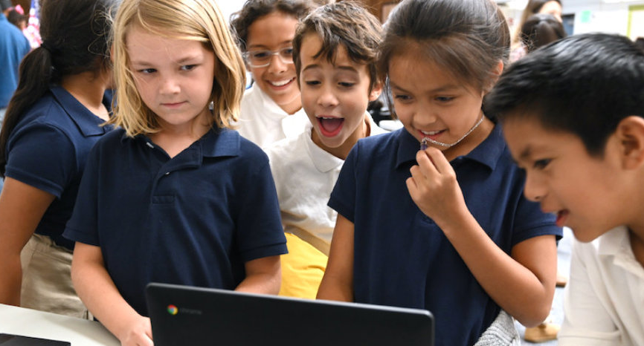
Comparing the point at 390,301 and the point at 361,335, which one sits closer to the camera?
the point at 361,335

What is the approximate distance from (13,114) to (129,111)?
42cm

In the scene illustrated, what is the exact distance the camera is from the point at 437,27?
1087 mm

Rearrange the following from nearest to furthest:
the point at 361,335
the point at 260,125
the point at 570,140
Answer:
the point at 361,335 → the point at 570,140 → the point at 260,125

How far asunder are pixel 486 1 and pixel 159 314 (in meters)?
0.81

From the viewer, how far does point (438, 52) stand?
3.50 feet

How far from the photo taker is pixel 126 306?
3.64 feet

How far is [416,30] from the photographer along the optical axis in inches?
43.5

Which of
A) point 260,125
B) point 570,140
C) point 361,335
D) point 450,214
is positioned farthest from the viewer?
point 260,125

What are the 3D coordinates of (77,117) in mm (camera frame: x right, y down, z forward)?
(-565, -128, 1429)

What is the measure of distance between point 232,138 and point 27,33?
15.4 feet

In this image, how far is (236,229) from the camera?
3.91 ft

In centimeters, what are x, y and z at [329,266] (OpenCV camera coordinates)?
(1, 18, 119)

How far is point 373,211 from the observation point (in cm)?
115

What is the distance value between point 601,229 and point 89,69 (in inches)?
46.7

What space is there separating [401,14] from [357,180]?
0.32 m

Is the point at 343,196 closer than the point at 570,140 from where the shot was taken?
No

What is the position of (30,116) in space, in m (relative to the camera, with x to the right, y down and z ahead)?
(-0.66, -0.13, 1.40)

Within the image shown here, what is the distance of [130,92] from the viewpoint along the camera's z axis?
47.9 inches

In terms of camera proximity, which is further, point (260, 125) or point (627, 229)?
point (260, 125)

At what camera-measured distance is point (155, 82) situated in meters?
1.15

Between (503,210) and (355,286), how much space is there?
30 cm

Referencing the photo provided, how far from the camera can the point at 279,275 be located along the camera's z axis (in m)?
1.21
